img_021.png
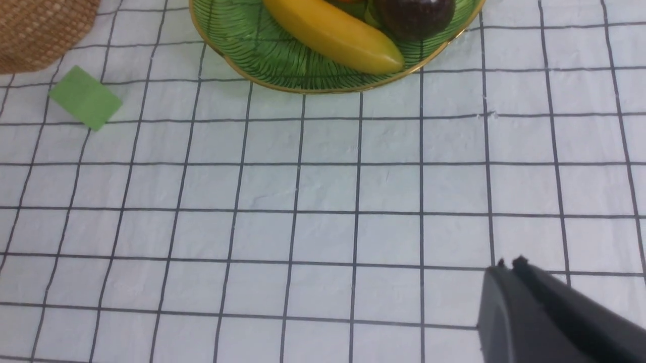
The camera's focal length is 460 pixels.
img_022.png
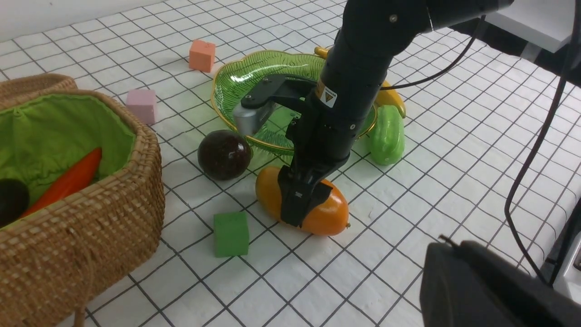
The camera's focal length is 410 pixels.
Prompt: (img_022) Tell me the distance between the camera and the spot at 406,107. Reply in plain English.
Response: The depth is 722 millimetres.

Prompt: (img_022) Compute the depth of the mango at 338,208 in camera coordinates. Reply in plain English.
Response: Its depth is about 464 millimetres.

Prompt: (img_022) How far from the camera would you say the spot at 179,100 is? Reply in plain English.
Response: It's roughly 646 millimetres from the lens.

